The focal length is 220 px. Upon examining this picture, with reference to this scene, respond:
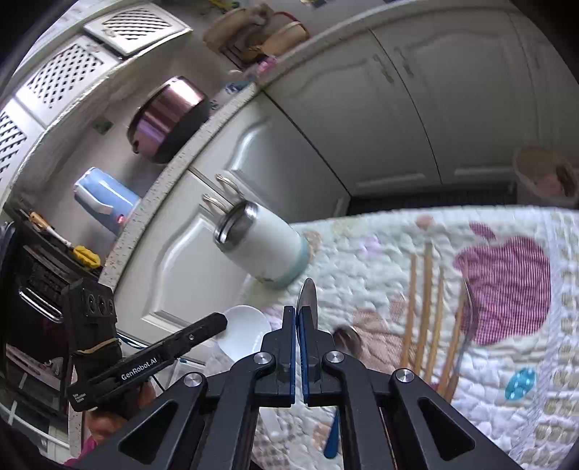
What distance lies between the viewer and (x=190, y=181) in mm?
513

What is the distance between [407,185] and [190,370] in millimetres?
1045

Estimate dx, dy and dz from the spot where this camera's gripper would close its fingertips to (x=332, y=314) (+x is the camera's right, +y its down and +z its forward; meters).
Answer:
(0.050, 0.037, 0.144)

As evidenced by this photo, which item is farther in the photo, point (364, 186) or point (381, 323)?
point (364, 186)

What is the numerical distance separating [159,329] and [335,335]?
442 mm

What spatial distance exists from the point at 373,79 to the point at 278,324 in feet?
2.345

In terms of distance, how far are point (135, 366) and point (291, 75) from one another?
0.829m

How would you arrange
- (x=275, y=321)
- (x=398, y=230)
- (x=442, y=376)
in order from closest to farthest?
(x=442, y=376) → (x=398, y=230) → (x=275, y=321)

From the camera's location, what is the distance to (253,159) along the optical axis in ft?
2.140

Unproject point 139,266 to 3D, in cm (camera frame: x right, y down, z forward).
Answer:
(-34.8, 2.3, 42.8)

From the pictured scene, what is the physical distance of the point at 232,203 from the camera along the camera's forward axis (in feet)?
1.997

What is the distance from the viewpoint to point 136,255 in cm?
42.0

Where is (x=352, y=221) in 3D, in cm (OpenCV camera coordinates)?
(9.4, -5.5, 33.5)

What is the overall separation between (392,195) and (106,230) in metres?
1.252

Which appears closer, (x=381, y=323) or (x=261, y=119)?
(x=381, y=323)

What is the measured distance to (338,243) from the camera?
12.93 inches

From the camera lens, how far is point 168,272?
482mm

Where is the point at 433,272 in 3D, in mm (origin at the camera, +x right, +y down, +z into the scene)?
(157, 18, 211)

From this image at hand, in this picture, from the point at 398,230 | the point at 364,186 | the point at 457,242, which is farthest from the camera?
the point at 364,186

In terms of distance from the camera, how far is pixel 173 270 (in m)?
0.491

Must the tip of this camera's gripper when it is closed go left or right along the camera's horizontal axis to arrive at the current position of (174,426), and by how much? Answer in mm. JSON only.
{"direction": "left", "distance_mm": 35}

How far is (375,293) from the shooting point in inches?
9.83

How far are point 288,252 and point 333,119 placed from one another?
2.083ft

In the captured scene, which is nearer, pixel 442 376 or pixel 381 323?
pixel 442 376

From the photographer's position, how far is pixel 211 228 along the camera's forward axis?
56.4 cm

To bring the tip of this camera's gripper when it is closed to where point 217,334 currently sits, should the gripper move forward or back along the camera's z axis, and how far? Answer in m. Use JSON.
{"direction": "forward", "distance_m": 0.067}

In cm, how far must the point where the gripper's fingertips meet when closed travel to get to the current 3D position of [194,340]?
10.8
